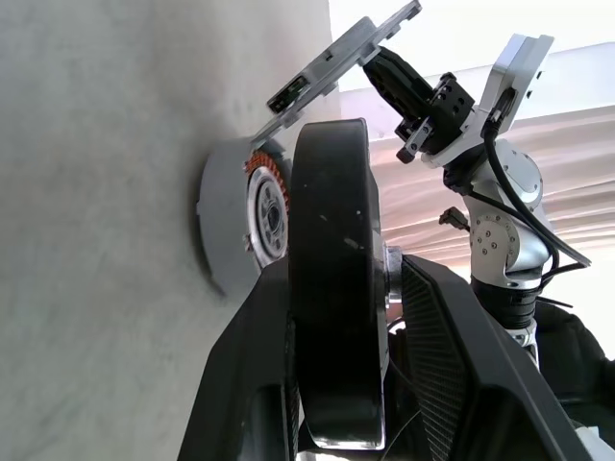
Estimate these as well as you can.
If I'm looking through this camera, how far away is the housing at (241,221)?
18.0 centimeters.

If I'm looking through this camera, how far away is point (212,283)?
20.5 centimeters.

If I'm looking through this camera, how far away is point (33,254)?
10.9 centimeters.

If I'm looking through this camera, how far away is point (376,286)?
7.3 centimeters.

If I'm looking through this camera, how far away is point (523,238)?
29.7 centimeters.

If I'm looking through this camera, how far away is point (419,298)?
8.1 centimeters.

